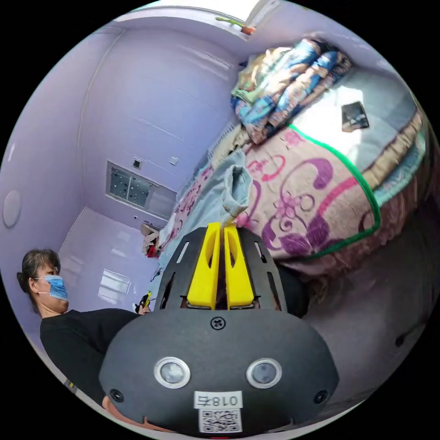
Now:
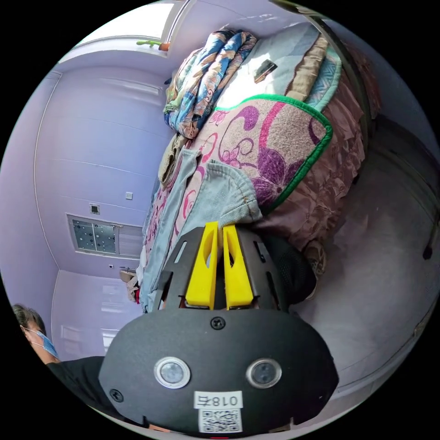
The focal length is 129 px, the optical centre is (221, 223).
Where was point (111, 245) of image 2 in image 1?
[142, 200]
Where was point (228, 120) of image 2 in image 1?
[301, 156]
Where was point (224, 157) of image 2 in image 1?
[284, 198]
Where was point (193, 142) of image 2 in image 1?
[256, 147]
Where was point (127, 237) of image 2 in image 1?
[159, 197]
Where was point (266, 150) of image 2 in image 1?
[320, 219]
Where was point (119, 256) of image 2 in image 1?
[146, 211]
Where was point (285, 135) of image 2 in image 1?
[341, 214]
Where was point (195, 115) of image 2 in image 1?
[268, 123]
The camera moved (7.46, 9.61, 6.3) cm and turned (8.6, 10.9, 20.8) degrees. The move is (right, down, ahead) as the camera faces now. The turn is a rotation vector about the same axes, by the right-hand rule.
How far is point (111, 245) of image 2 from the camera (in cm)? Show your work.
In image 1: (142, 200)
Lens distortion: too large to triangulate
Depth ≈ 196.9 cm
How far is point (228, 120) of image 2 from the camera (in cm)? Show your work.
In image 1: (301, 156)
Lens distortion: too large to triangulate
Depth ≈ 32.4 cm
